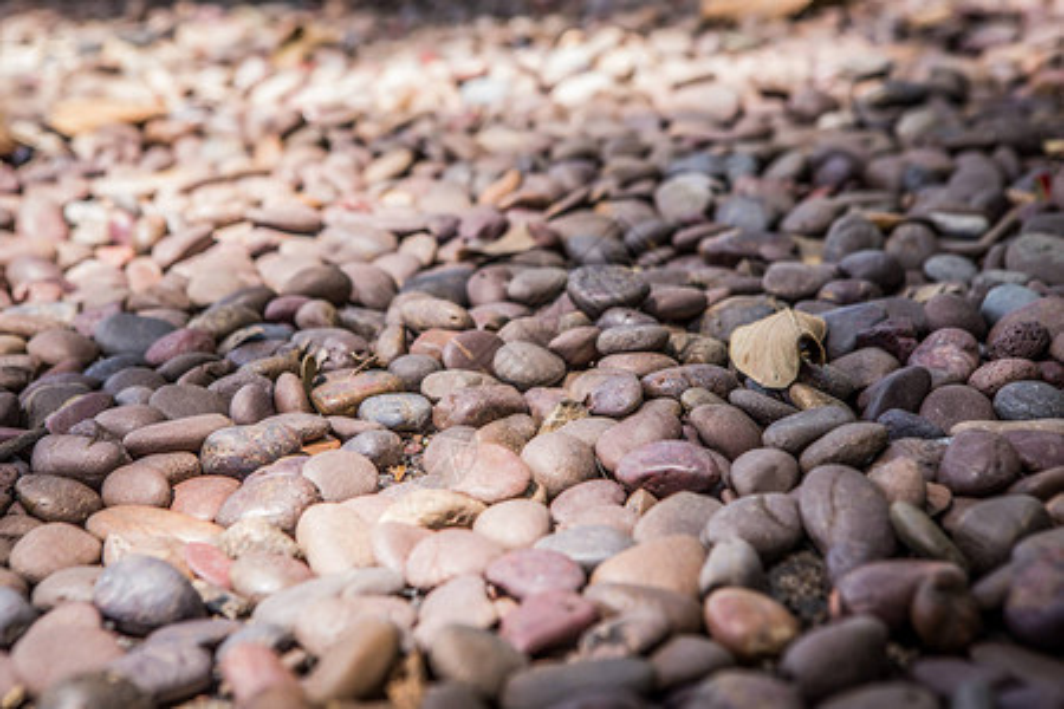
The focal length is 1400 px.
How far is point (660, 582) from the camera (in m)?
0.51
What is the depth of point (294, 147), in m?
0.96
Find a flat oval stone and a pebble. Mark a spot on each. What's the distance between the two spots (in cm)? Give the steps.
Flat oval stone: pixel (150, 523), depth ≈ 56.8 cm
Pebble: pixel (845, 518), depth ≈ 51.9 cm
Offset across the image ≈ 27.1 cm
Depth offset = 56.8 - 51.9 = 4.9 cm
Straight-line distance = √(offset across the image² + depth offset²) = √(27.1² + 4.9²) = 27.5 cm
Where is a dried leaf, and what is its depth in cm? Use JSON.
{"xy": [100, 114], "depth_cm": 100.3}
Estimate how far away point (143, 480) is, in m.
0.58
